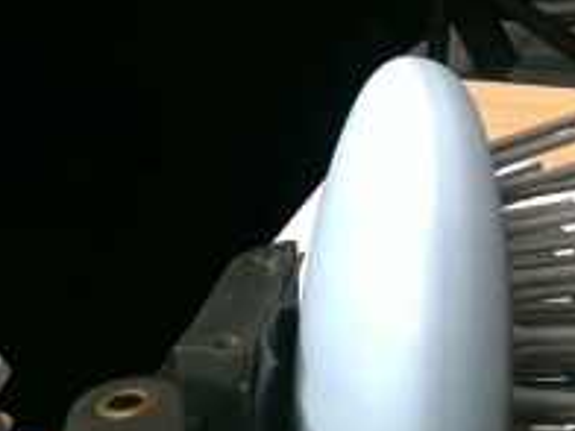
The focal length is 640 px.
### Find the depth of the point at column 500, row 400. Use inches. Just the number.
2.5

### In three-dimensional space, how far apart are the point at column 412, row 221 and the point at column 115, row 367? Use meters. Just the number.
1.186

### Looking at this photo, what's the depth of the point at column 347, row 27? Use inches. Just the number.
55.1

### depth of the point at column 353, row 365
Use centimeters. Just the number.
6.8

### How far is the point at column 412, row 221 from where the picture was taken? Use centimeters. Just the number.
6.9

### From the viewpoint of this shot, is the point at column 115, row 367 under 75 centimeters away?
no

